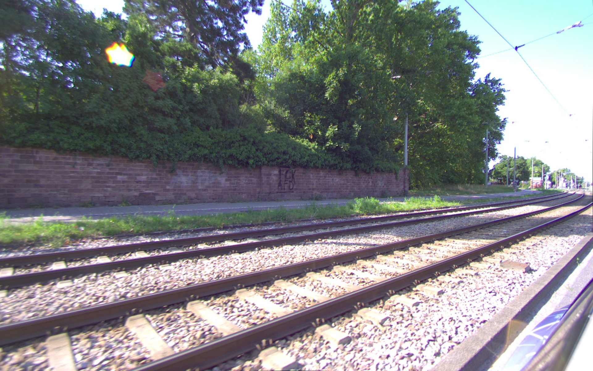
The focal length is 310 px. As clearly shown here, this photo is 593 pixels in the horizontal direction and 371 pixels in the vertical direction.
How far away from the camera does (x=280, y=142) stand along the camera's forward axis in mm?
17200

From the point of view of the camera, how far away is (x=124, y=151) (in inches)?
488

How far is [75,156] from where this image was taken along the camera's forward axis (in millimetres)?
11586

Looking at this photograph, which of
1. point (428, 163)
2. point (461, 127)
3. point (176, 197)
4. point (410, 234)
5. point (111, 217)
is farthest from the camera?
point (428, 163)

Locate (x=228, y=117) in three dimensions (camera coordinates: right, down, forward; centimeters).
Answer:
(-329, -315, 1568)

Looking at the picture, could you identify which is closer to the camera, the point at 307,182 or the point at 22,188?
the point at 22,188

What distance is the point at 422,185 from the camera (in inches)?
1529

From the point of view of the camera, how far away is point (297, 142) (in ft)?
59.7

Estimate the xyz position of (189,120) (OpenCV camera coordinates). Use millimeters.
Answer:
(-4865, -2782, 14482)

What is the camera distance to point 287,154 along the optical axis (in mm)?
17486

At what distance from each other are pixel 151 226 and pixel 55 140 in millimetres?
6093

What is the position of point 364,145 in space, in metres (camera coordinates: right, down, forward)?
(5.59, -2.75, 23.84)

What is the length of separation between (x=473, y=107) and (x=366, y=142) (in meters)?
11.1

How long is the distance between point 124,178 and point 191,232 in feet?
20.2

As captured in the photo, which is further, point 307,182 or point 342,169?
point 342,169

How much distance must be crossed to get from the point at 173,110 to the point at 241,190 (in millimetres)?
5009

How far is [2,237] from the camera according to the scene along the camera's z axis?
6226 mm

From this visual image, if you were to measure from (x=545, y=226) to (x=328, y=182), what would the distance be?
1194 centimetres

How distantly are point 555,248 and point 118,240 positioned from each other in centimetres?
995

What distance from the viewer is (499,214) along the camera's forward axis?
1440 centimetres

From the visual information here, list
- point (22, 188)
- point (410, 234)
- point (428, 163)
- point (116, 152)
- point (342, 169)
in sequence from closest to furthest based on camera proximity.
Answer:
point (410, 234) → point (22, 188) → point (116, 152) → point (342, 169) → point (428, 163)

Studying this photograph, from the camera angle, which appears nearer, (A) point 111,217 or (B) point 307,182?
(A) point 111,217

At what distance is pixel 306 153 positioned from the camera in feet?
59.8
